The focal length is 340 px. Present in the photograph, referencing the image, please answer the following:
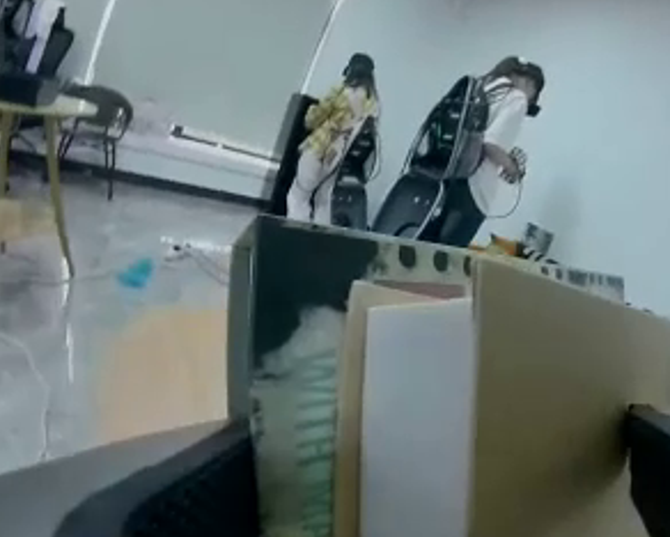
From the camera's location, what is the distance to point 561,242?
167.1cm

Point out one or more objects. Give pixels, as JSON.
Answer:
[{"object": "book", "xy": [466, 524]}]

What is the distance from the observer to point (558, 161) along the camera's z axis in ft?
5.58

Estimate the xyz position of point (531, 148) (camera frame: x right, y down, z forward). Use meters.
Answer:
(1.225, -0.785, 1.887)

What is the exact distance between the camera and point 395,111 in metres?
3.10

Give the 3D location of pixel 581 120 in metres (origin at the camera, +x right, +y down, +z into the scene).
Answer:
(1.396, -0.881, 1.559)

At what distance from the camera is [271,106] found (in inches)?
114.50

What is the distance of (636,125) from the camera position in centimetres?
125.5

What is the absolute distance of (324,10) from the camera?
257.7 cm

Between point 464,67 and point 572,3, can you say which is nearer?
point 572,3

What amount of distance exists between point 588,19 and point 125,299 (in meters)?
2.98

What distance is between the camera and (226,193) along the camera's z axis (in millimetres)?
2993

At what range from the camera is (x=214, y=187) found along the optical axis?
294.4 cm

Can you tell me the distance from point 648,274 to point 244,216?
108.52 inches

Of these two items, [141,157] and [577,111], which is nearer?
[577,111]

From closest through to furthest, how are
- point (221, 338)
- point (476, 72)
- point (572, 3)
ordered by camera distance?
point (221, 338)
point (572, 3)
point (476, 72)

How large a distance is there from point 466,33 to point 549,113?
1376 mm

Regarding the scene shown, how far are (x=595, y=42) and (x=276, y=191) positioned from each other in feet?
7.99
